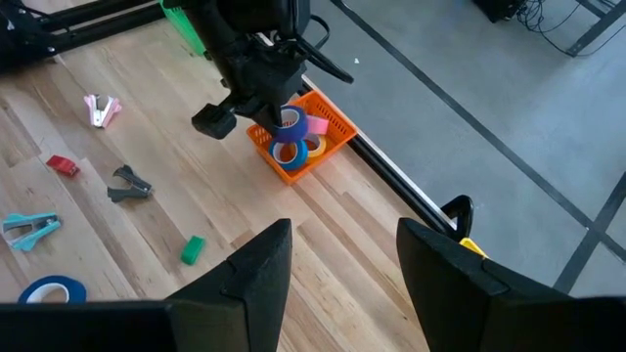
Operator: Determine if the end effector, advanced 100 cm along its pointing direction, would still be short of the pink tape roll located at 318,123.
1: No
2: Yes
Robot: 1
Operator: Which way should I jog the tool to line it up with the pink tape roll located at 318,123, left or right?
1: right
2: left
Robot: 2
Operator: How far left or right of the fingertips is the blue tape roll located at 291,164?
1: 5.5 cm right
2: 5.5 cm left
Robot: 2
Operator: How far ahead along the tool axis is the blue tape roll located at 291,164 from the TCP?
1: 62.9 cm
2: 39.0 cm
Robot: 2
